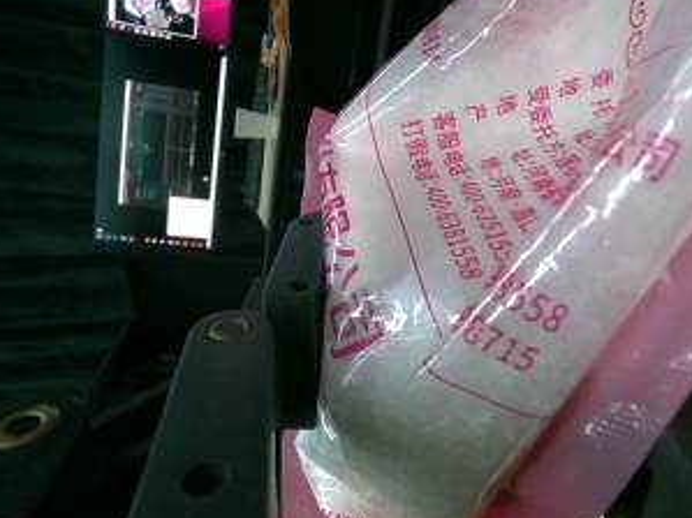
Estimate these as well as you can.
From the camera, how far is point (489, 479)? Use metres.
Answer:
0.07 m
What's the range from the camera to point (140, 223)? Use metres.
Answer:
1.66 m
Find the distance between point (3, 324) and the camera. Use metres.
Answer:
1.87 m
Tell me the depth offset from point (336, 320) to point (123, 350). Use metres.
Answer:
1.65 m
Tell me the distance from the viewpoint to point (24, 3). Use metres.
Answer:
1.68 m
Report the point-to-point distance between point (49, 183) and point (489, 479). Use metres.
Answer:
2.04 m
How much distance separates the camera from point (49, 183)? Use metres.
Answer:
1.80 m
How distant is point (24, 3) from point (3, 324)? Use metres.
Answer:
1.10 m
